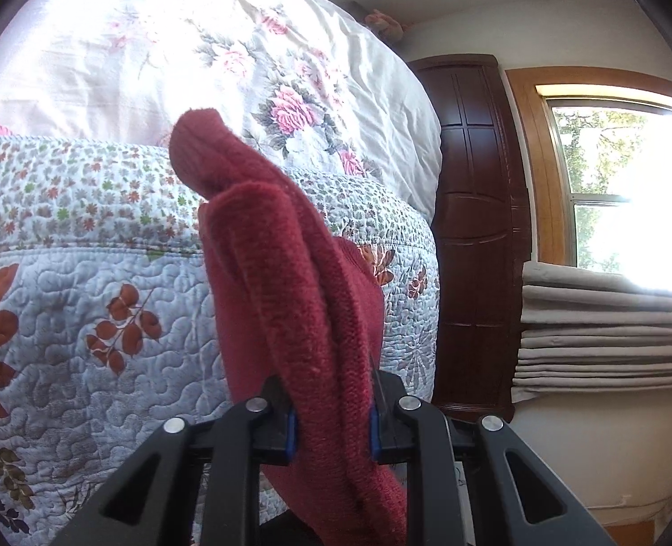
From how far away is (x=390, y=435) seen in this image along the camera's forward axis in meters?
0.068

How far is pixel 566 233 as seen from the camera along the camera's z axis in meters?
0.896

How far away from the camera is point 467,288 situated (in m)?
1.080

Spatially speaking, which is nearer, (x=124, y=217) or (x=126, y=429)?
(x=126, y=429)

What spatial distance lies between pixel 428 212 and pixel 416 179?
0.160 meters

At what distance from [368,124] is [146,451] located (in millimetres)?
873

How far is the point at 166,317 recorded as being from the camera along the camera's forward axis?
0.228 metres

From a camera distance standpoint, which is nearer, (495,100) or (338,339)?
(338,339)

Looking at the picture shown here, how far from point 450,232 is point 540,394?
0.872 m

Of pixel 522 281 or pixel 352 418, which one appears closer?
pixel 352 418

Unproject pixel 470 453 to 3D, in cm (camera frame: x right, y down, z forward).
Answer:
(3.9, 5.1, 5.9)

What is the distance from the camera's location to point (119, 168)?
0.220 meters

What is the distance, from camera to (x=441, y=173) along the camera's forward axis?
111.9cm

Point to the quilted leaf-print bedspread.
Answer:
[86, 312]

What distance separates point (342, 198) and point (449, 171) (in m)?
0.868

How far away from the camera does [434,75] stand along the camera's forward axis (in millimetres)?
1085

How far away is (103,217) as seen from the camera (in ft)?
0.650

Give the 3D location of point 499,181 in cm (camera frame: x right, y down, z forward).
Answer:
(69.9, -39.5, 98.4)
